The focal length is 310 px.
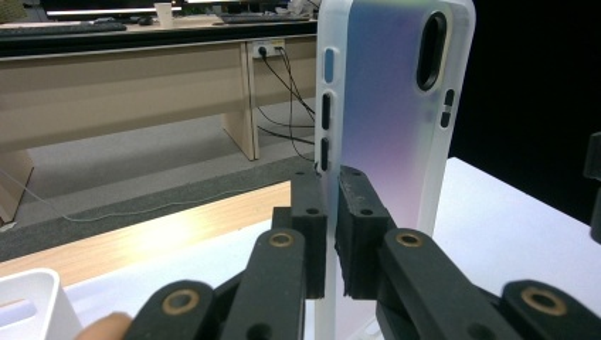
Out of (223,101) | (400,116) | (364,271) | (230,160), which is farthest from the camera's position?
(230,160)

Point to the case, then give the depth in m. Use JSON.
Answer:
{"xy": [393, 115], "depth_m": 0.123}

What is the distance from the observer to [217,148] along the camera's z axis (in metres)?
2.02

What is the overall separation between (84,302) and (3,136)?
138.5 cm

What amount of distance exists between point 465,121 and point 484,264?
94.3 cm

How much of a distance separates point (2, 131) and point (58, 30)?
46.9cm

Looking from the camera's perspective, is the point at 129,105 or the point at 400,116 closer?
the point at 400,116

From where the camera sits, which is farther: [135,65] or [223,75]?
[223,75]

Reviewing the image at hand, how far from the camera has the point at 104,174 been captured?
5.686ft

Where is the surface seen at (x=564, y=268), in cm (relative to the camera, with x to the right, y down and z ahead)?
(29.6, 11.0, 34.2)

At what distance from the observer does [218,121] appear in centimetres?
238.0

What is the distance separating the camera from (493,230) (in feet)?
1.29

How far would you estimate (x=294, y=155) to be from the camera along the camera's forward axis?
195.1 cm

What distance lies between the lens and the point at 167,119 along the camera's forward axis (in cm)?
153.3

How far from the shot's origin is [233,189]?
162.7 centimetres

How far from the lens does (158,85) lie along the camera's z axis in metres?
1.43

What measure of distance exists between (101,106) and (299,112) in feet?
4.05

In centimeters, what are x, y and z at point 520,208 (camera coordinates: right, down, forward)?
(31.1, 5.4, 43.1)
